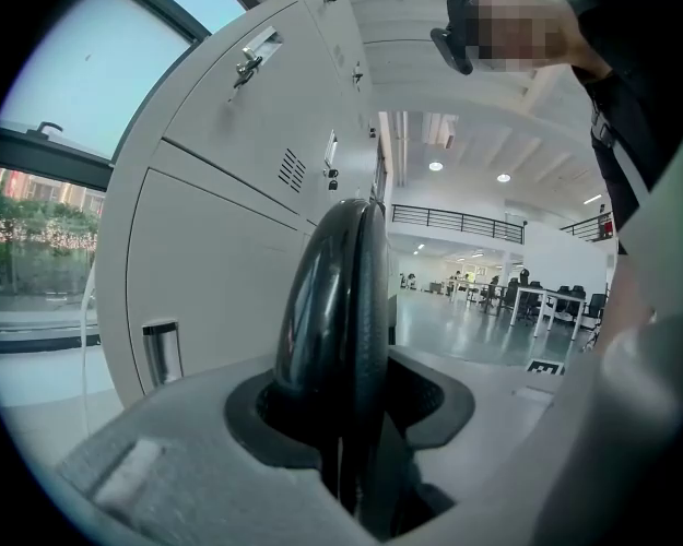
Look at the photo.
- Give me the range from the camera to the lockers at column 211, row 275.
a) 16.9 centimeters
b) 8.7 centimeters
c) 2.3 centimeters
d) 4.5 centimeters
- a) 16.9 centimeters
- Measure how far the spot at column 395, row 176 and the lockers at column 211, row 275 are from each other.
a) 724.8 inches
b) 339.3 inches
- b) 339.3 inches
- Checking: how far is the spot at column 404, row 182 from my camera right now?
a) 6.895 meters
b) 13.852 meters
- a) 6.895 meters
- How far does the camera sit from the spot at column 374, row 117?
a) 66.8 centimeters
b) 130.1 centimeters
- a) 66.8 centimeters
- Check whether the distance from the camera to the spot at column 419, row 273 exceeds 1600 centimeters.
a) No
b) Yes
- a) No
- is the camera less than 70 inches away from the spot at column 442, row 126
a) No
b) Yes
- a) No
